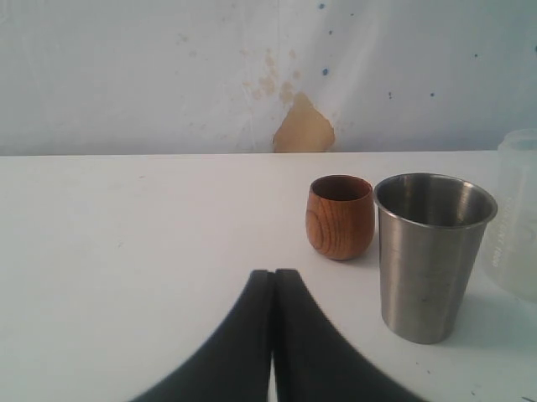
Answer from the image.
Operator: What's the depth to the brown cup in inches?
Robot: approximately 15.9 inches
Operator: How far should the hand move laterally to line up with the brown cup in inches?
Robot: 2.7 inches right
